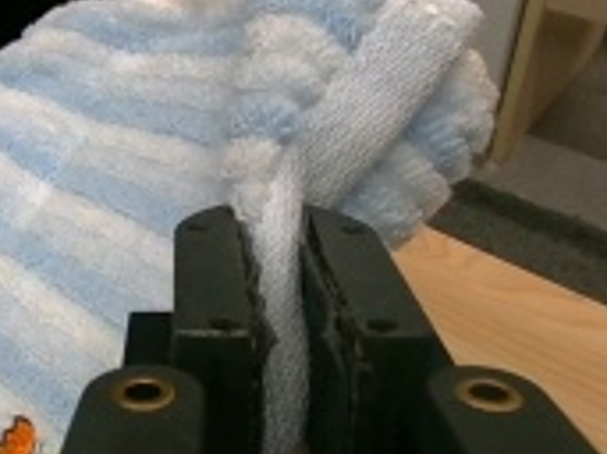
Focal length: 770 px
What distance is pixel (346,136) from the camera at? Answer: 0.12 m
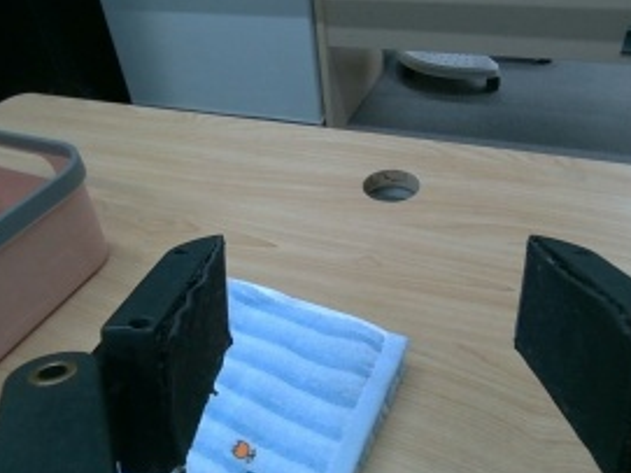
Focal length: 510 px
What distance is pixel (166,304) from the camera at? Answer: 0.07 m
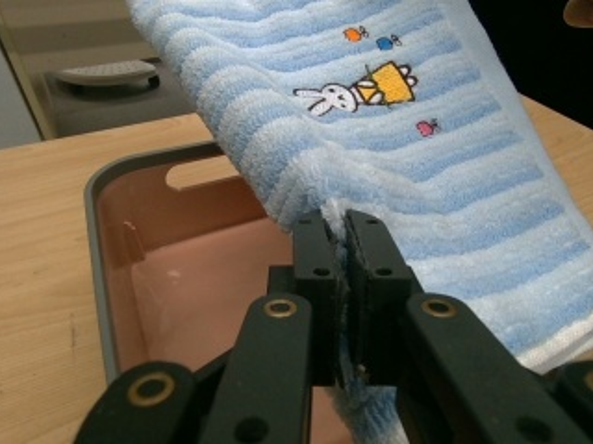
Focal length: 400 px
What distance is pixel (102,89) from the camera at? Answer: 1.78 m
